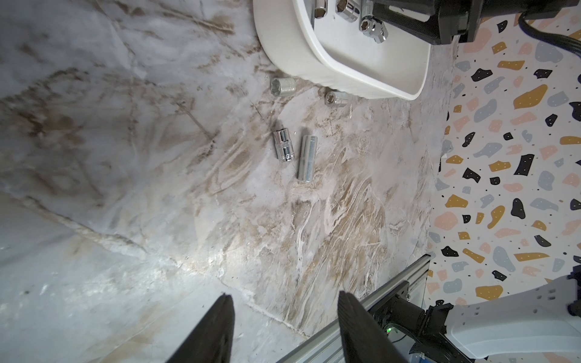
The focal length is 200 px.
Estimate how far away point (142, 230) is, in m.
0.143
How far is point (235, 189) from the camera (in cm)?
18.5
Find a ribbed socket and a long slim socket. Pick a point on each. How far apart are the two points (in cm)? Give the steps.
Ribbed socket: pixel (283, 145), depth ~ 19.7 cm
Long slim socket: pixel (307, 158), depth ~ 22.0 cm
Gap across the image ~ 2.7 cm
Depth gap = 22.0 - 19.7 = 2.3 cm
Straight-line distance = sqrt(gap across the image**2 + depth gap**2) = sqrt(2.7**2 + 2.3**2) = 3.5 cm
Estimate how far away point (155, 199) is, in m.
0.145
